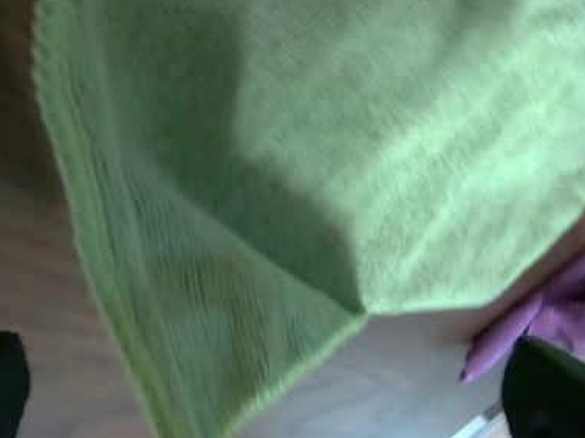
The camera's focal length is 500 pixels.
Q: What's the approach-axis offset to the purple cloth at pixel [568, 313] from the fingertips? Use centimeters. Digits only.
A: 25
Q: In the left-right direction, how far is the purple cloth from the fingers? Use centimeters. Digits only. Use signs: + is right.
A: 25
